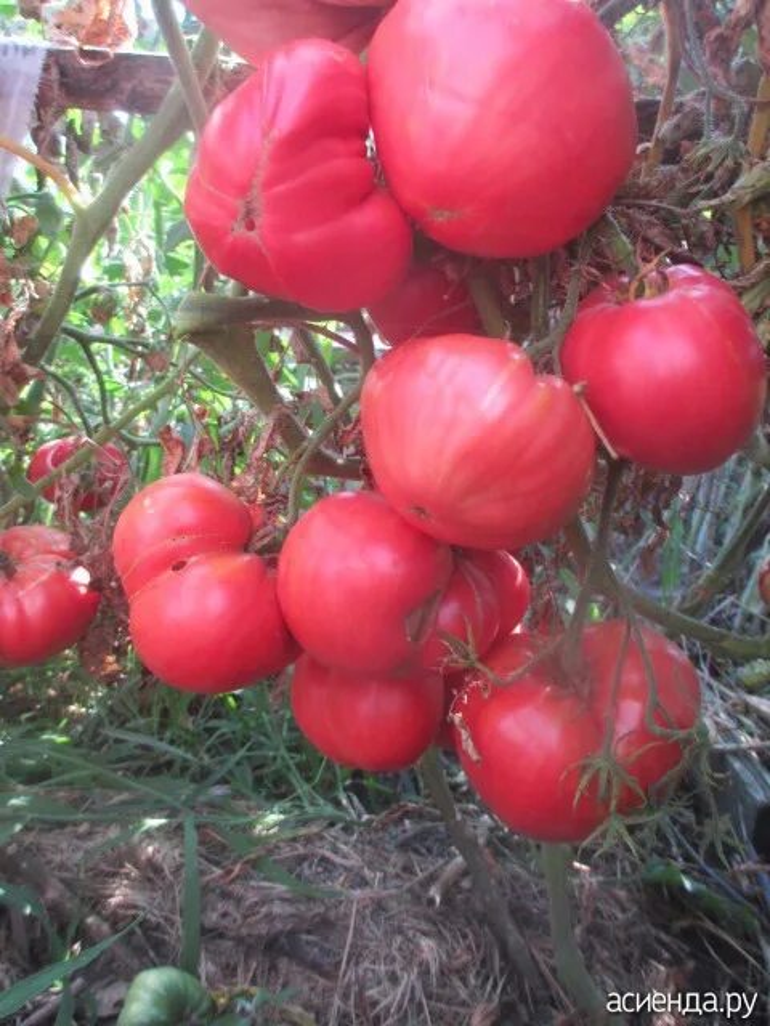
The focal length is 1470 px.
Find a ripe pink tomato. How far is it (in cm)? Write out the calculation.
Position in the image: (297, 186)
Opposite edges: (275, 52), (323, 308)
Size in pixels = sqrt((323 - 275)^2 + (308 - 52)^2) = 260 px
True size: about 8.5 cm
Distance = focal length * true size / size in pixels = 1470 * 8.5 / 260 = 48.1 cm
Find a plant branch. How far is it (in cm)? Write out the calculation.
Position in the image: (111, 202)
Opposite edges: (24, 359), (210, 36)
Size in pixels = sqrt((210 - 24)^2 + (359 - 36)^2) = 373 px
True size: about 16.9 cm
Distance = focal length * true size / size in pixels = 1470 * 16.9 / 373 = 66.6 cm
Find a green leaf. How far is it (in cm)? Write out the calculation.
Position in the image: (191, 901)
Opposite edges: (190, 815), (191, 973)
Size in pixels = sqrt((191 - 190)^2 + (973 - 815)^2) = 158 px
True size: about 7.9 cm
Distance = focal length * true size / size in pixels = 1470 * 7.9 / 158 = 73.5 cm
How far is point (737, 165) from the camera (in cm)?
52.0
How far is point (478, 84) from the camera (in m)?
0.46
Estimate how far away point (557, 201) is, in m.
0.47
